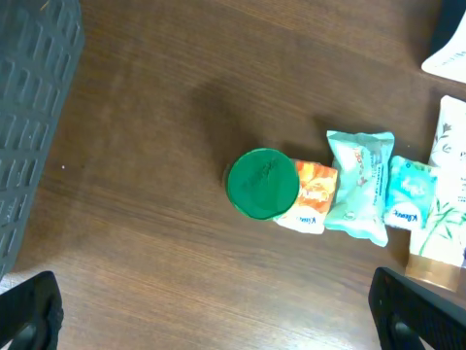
From fingertips to the teal packet at (362, 150), what's the distance? Around 29.4 centimeters.
